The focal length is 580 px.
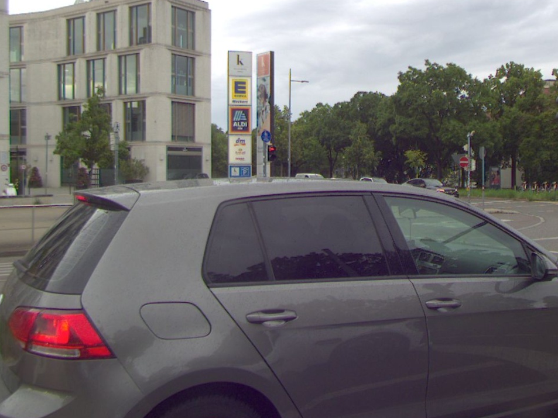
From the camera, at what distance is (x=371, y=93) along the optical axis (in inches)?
2774

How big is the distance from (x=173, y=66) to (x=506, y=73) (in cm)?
4099

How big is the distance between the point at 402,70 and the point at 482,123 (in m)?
11.2

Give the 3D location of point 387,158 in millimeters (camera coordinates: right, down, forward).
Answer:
(15048, -6631, 78162)

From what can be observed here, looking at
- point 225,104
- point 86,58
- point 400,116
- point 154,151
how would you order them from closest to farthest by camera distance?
point 225,104
point 154,151
point 86,58
point 400,116

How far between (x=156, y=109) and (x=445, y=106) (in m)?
30.3

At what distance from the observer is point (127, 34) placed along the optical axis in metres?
49.9

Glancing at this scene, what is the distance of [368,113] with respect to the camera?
2627 inches

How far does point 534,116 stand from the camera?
55.3m

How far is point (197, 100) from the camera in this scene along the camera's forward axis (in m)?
51.9

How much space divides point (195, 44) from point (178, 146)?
29.9ft

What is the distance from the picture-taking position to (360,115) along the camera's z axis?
72787 mm

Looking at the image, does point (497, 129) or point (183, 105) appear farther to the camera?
point (497, 129)

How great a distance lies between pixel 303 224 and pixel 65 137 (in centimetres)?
1970

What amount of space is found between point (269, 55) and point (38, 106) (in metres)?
28.9

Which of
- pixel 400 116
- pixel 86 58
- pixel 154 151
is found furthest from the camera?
pixel 400 116

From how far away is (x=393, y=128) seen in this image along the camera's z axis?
59941 mm

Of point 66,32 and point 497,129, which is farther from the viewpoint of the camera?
point 497,129

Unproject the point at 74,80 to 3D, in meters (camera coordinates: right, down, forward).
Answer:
(-18.89, -11.45, 53.73)

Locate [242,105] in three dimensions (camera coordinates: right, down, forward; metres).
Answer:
(-2.43, -6.82, 39.29)

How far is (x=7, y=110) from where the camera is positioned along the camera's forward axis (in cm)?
5869

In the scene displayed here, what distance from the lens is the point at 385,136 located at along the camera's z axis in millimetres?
73734
